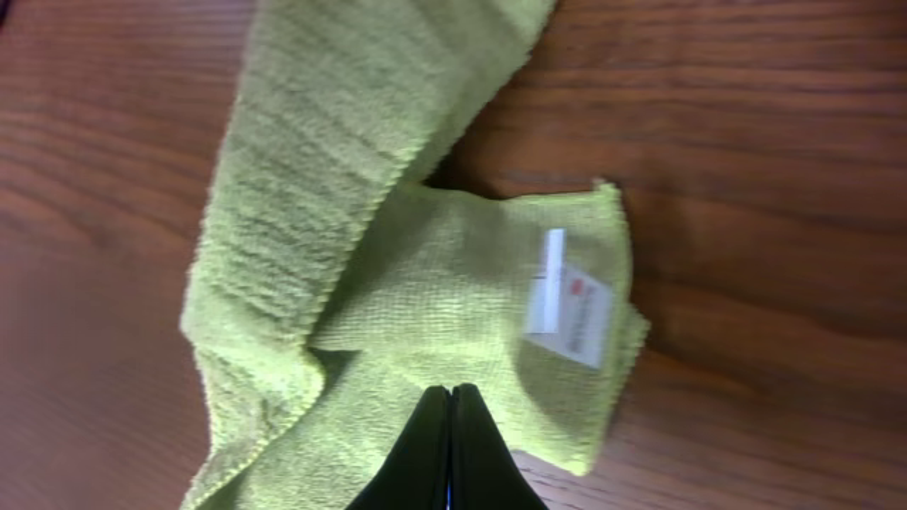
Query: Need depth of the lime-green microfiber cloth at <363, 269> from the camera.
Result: 0.125 m
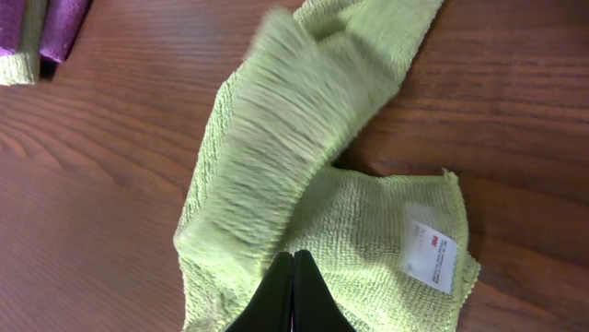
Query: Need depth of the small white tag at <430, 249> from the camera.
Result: 0.118 m
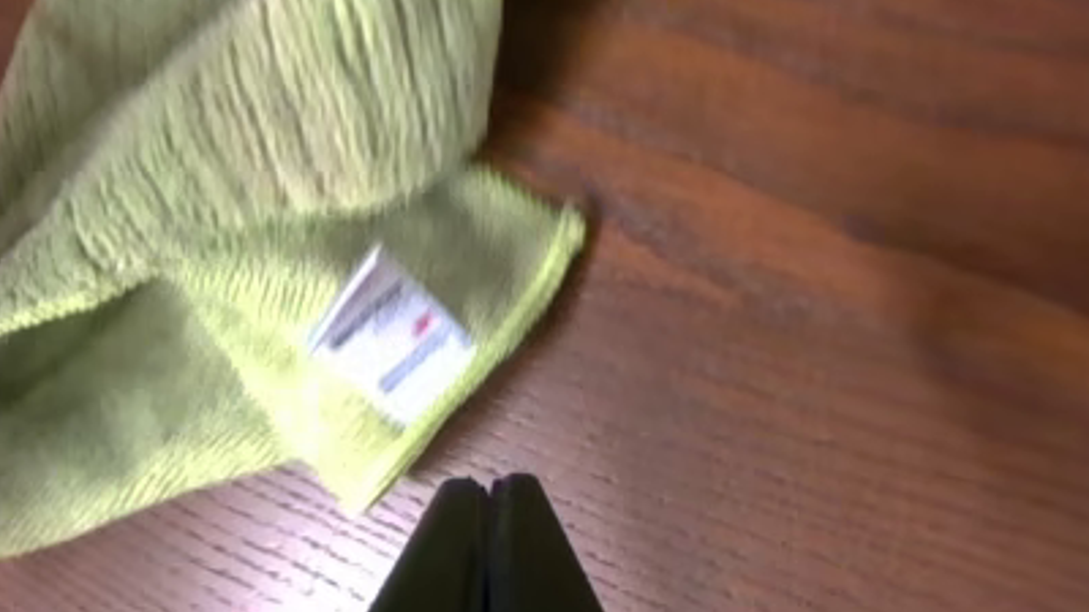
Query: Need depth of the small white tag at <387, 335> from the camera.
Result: 0.181 m
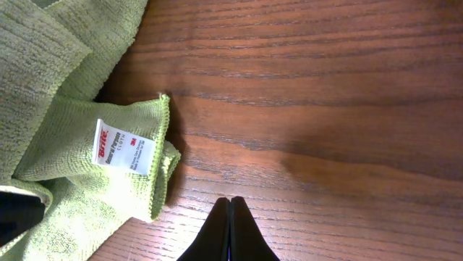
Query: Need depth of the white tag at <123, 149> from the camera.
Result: 0.128 m
